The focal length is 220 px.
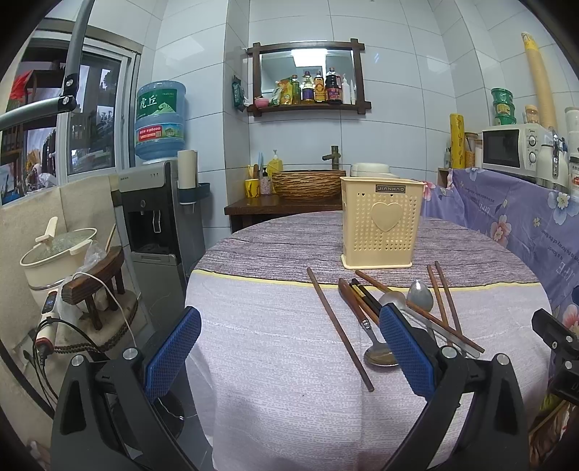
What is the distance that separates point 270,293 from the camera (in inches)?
12.68

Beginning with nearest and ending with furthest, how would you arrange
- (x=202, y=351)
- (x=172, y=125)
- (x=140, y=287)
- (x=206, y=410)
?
1. (x=206, y=410)
2. (x=202, y=351)
3. (x=172, y=125)
4. (x=140, y=287)

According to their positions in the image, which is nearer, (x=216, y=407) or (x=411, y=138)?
(x=216, y=407)

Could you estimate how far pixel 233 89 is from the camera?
3.181ft

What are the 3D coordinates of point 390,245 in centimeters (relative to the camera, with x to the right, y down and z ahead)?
(17.5, 0.5, 35.9)

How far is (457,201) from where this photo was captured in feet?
2.905

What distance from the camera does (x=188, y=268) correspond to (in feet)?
3.280

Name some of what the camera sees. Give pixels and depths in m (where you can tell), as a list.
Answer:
- water dispenser (156,217)
- single brown chopstick (338,328): 0.243 m

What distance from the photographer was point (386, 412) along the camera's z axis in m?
0.131

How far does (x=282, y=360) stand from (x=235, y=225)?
996 millimetres

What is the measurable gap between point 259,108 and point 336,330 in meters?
1.343

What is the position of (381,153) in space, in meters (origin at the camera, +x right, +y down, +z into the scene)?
(0.591, -0.579, 1.260)

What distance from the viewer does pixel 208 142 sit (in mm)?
983

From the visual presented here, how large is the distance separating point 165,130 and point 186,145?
21.1 centimetres

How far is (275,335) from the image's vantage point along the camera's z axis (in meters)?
0.237

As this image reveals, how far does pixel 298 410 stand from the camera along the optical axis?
0.478ft

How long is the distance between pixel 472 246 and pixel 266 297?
1.691 feet

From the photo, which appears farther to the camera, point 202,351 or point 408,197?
point 408,197
